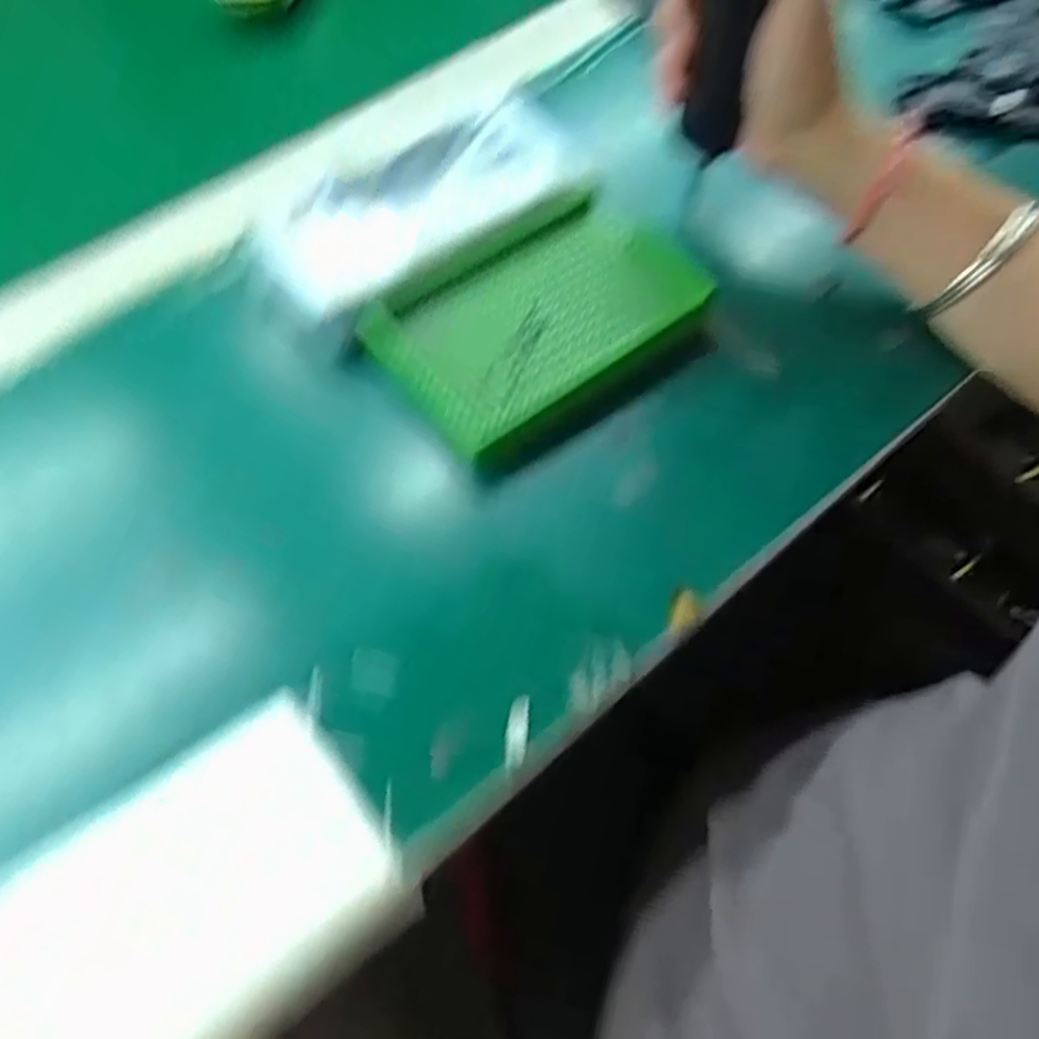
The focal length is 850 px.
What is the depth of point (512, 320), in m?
0.386
